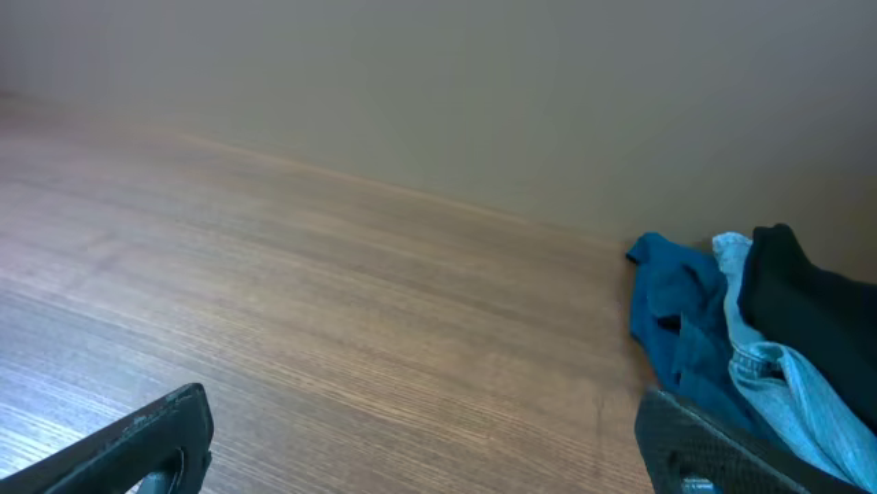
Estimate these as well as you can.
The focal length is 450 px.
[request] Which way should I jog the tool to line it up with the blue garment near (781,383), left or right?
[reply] The blue garment near (781,383)? right.
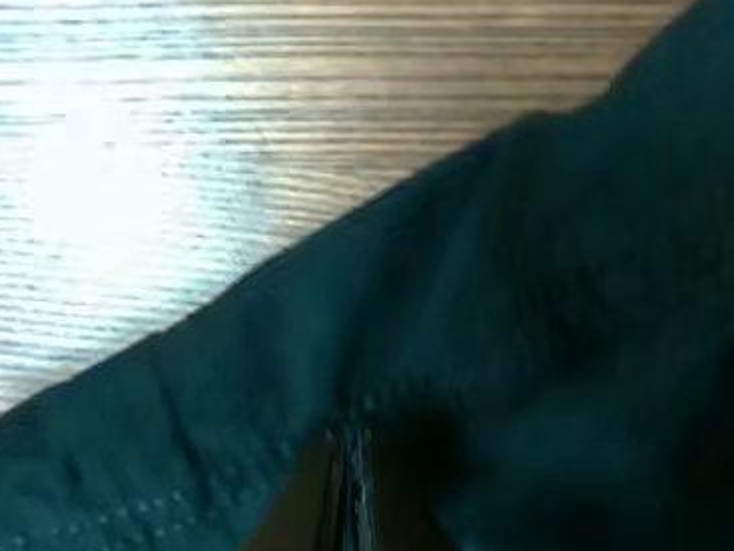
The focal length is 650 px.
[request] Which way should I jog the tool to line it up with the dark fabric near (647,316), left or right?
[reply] The dark fabric near (647,316)? right.
